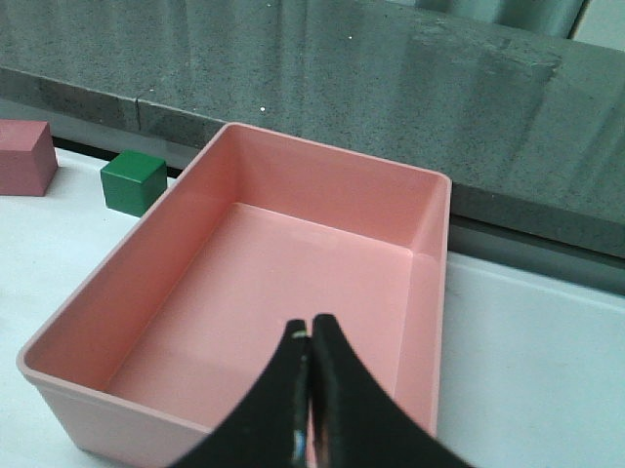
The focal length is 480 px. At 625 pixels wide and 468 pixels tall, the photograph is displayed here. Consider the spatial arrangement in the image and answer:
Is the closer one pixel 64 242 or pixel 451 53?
pixel 64 242

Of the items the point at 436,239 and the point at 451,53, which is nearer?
the point at 436,239

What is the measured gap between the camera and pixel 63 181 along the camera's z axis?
558mm

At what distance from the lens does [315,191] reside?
20.62 inches

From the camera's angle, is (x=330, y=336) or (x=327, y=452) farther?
(x=330, y=336)

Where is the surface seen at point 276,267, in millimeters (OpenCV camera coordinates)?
(-33, 46, 487)

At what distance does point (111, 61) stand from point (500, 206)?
485 mm

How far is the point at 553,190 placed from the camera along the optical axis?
506 mm

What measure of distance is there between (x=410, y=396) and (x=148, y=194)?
1.107ft

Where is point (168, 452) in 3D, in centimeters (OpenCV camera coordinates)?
(-8.4, 13.8, 29.0)

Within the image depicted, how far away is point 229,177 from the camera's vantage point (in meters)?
0.53

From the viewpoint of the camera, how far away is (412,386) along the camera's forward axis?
34.9 centimetres

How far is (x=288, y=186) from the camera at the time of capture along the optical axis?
0.53m

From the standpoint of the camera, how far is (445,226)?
426mm

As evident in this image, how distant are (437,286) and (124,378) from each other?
9.95 inches

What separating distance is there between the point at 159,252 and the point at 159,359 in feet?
0.29

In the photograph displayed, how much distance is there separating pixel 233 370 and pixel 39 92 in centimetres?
40.0

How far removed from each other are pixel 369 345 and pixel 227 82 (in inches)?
14.40

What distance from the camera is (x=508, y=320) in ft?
1.59

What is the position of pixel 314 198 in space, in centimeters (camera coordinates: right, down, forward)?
(0.6, -2.7, 53.0)

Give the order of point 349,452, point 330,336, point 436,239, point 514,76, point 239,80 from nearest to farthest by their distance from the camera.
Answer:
point 349,452 < point 330,336 < point 436,239 < point 239,80 < point 514,76

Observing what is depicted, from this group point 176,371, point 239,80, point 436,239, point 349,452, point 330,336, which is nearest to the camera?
point 349,452

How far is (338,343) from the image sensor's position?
98 mm
